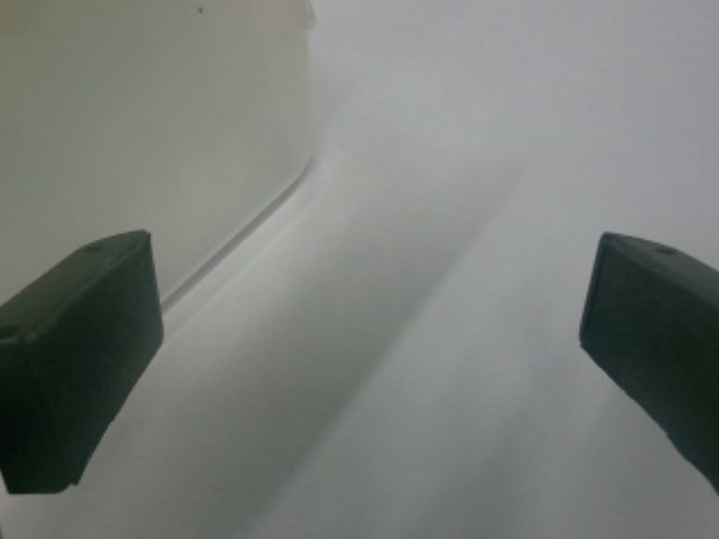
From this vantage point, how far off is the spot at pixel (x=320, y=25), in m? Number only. 0.215
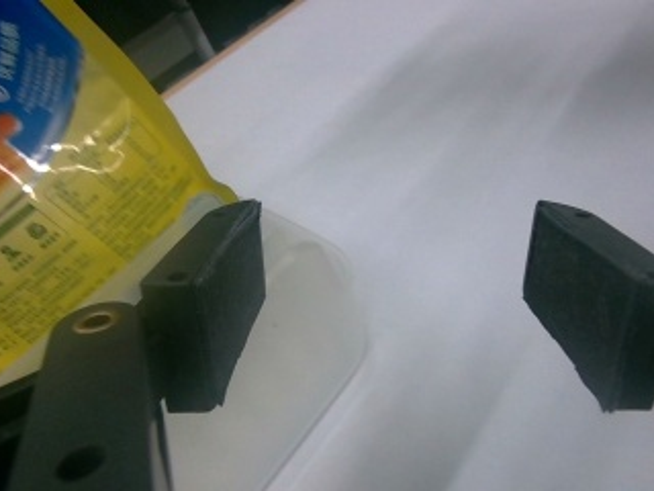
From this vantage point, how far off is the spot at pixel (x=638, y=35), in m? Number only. 0.295
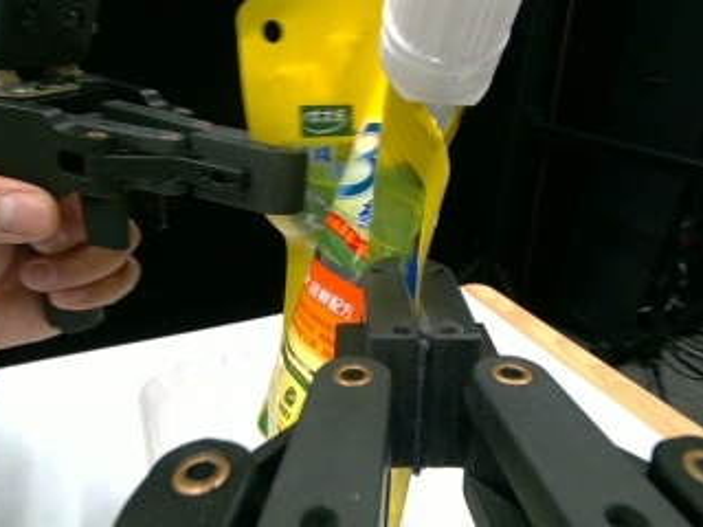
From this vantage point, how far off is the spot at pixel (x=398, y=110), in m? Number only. 0.091
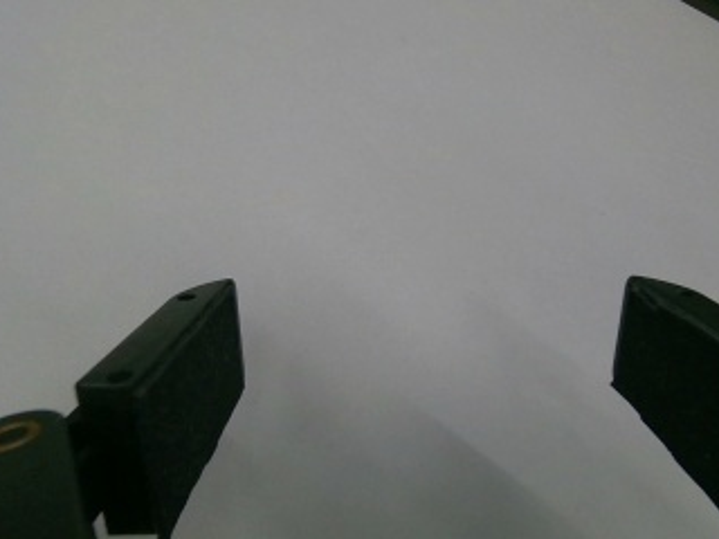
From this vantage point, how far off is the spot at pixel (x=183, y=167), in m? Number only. 0.155
